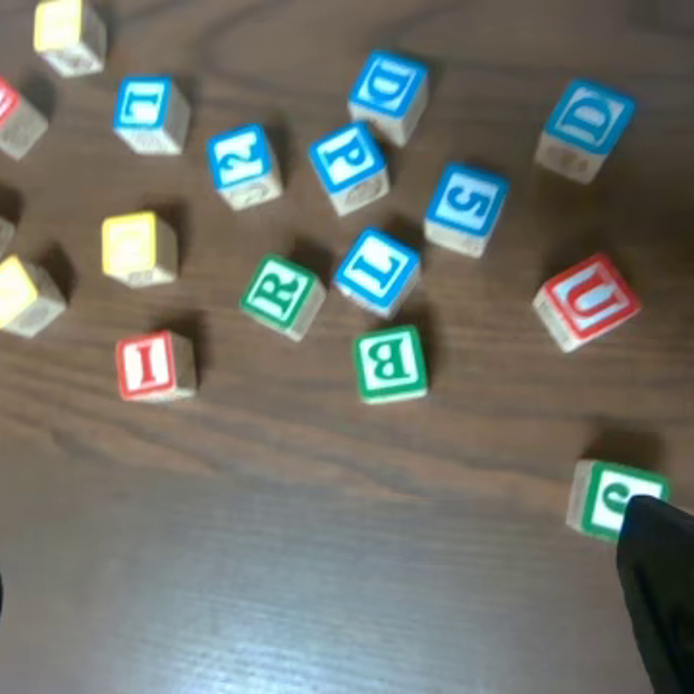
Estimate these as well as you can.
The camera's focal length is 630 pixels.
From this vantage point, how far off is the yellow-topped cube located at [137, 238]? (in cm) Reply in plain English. The yellow-topped cube located at [137, 238] is at a depth of 32.6 cm.
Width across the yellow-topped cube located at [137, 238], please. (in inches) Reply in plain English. The yellow-topped cube located at [137, 238] is roughly 1.5 in across.
